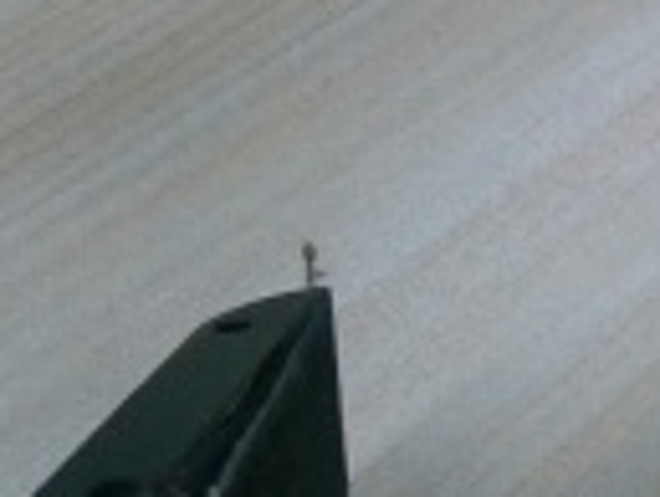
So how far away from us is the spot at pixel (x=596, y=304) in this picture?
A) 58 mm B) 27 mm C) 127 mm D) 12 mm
C) 127 mm
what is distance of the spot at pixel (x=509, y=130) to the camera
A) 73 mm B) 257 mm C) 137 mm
C) 137 mm
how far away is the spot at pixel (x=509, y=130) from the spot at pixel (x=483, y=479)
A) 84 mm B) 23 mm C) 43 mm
C) 43 mm
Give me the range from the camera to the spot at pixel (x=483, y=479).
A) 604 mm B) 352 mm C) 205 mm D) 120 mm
D) 120 mm
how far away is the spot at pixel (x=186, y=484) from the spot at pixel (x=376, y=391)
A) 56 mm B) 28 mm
A) 56 mm
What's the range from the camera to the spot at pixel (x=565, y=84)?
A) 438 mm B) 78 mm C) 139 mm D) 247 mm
C) 139 mm
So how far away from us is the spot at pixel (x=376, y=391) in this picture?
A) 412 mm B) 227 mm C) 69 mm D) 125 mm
D) 125 mm
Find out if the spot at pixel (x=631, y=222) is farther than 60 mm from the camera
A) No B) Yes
B) Yes
